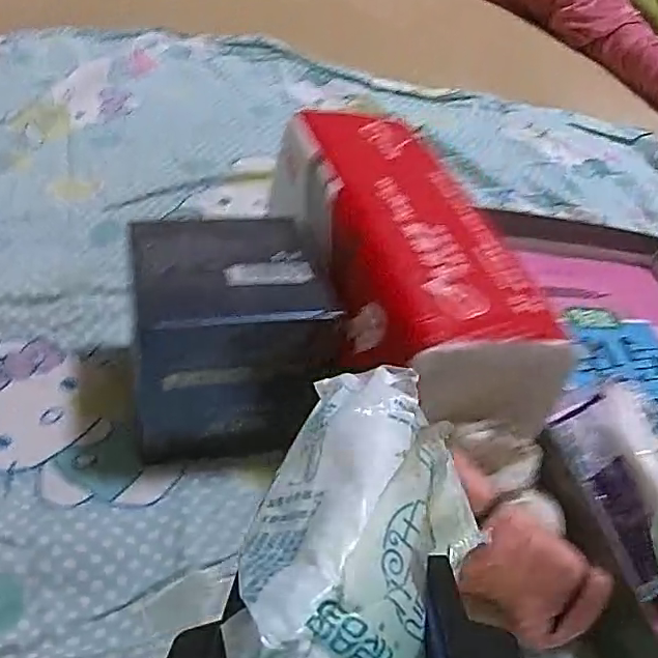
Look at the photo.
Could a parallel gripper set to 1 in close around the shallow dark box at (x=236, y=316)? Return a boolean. False
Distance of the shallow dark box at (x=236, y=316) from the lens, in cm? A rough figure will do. 21 cm
